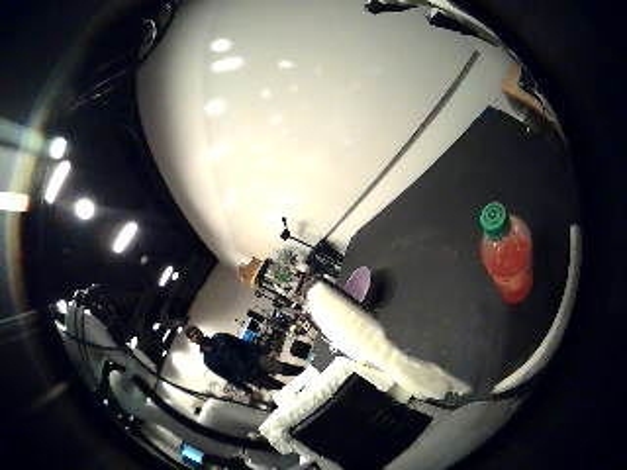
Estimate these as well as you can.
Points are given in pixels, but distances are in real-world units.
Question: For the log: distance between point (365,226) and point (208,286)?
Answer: Around 5563mm

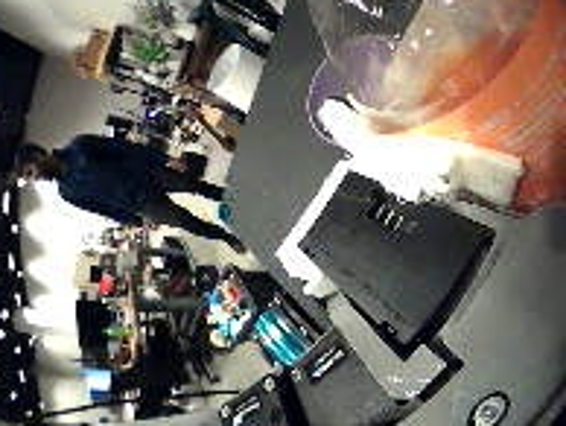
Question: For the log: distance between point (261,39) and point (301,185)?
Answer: Around 1202mm

